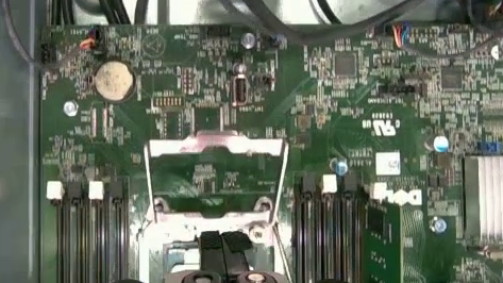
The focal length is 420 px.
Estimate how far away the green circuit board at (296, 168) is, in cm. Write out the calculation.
Physical size ≈ 22.5 cm
Endpoints: (41, 159), (462, 175)
Size in pixels = sqrt((462 - 41)^2 + (175 - 159)^2) = 421 px
Depth = focal length * physical size / size in pixels = 420 * 22.5 / 421 = 22.4 cm
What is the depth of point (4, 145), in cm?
18.8
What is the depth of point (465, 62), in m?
0.227
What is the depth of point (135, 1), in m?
0.242
